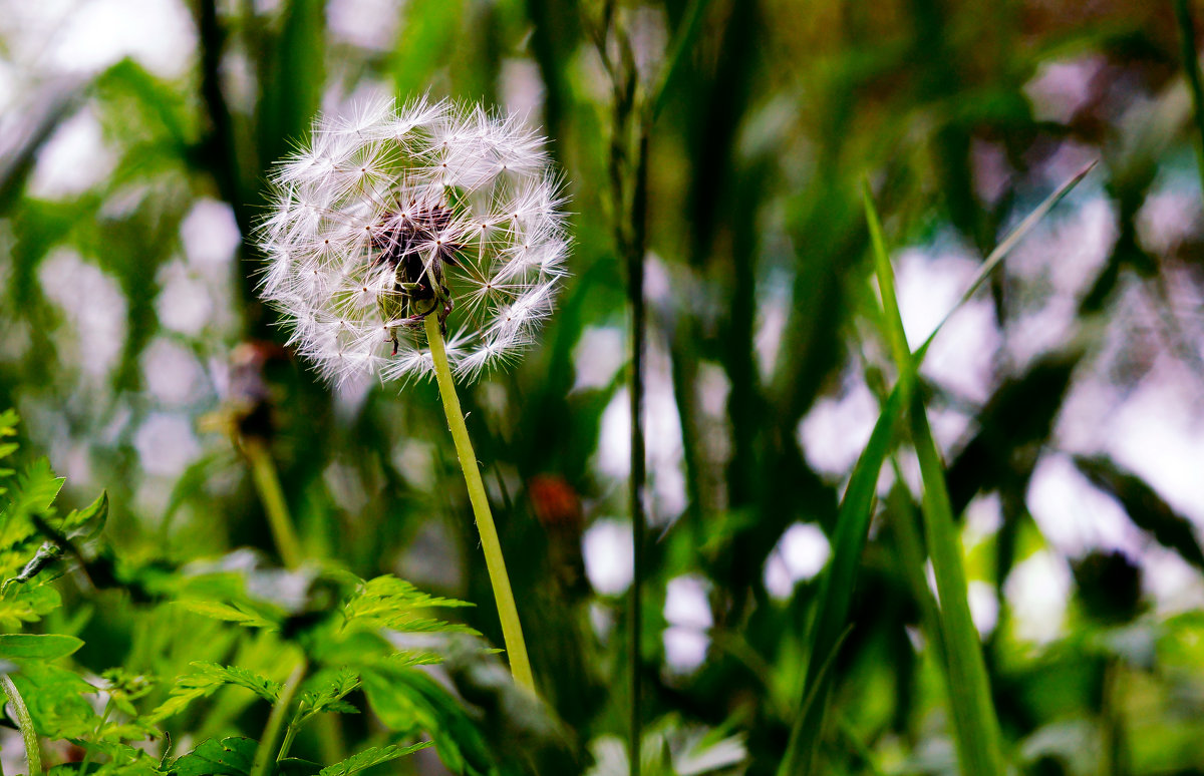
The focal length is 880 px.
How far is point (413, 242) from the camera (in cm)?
12.1
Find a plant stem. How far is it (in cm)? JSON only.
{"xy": [481, 512], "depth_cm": 10.6}
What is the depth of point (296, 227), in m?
0.146
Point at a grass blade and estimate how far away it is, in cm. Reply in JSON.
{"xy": [1001, 253], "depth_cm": 12.3}
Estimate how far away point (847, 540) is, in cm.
12.2
